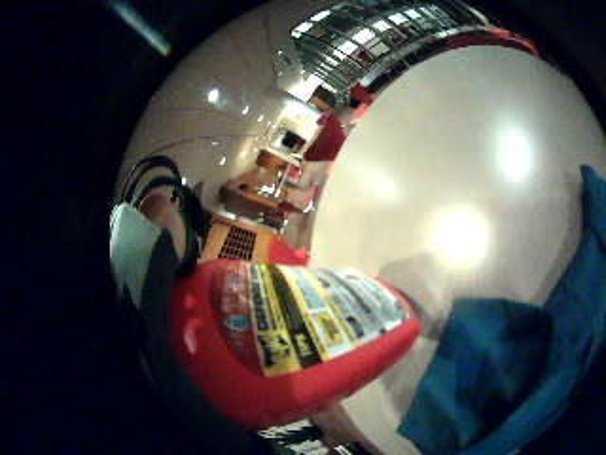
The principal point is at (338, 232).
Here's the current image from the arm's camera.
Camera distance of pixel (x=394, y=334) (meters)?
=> 0.099 m
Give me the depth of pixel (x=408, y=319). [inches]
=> 4.5 in
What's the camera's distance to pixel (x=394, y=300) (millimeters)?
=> 128 mm
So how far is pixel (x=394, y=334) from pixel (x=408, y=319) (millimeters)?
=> 24 mm
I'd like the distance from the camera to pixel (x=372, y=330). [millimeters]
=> 97 mm
